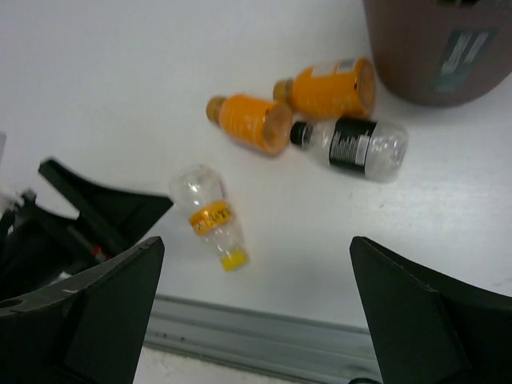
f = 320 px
To centre the brown bin located at <442, 51>, which direction would be counterproductive to pan, left or right?
A. left B. right
Answer: A. left
In a selfie-style mirrored version of this photo, is the brown bin located at <442, 51> on the left side?
A. no B. yes
Answer: B. yes
